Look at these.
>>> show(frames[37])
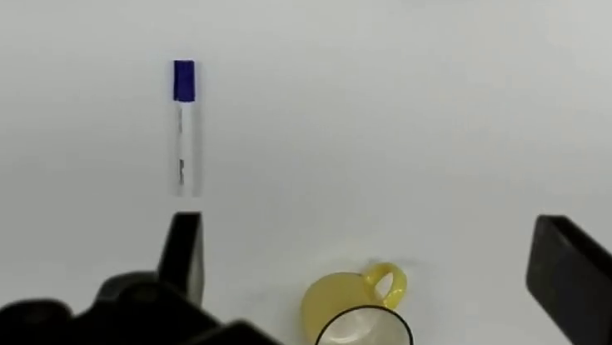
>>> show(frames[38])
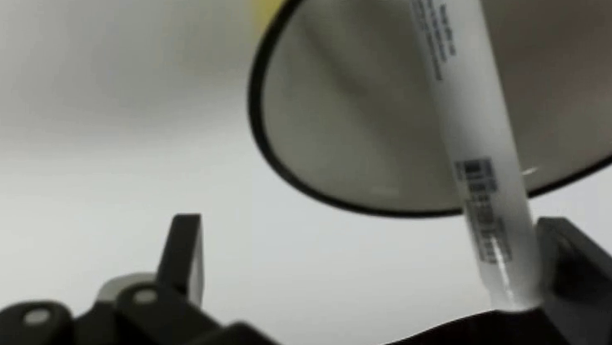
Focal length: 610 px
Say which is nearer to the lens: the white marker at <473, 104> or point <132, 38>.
The white marker at <473, 104>.
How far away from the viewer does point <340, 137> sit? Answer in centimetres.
16.9 cm.
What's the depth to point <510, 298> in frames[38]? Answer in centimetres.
15.4 cm.
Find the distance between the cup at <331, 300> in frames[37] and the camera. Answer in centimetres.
61.6 cm.
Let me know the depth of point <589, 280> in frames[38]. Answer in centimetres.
13.8 cm.
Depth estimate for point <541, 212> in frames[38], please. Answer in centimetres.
34.6 cm.
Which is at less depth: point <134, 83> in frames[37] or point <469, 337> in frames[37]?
Point <134, 83> in frames[37].
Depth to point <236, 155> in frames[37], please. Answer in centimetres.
59.2 cm.
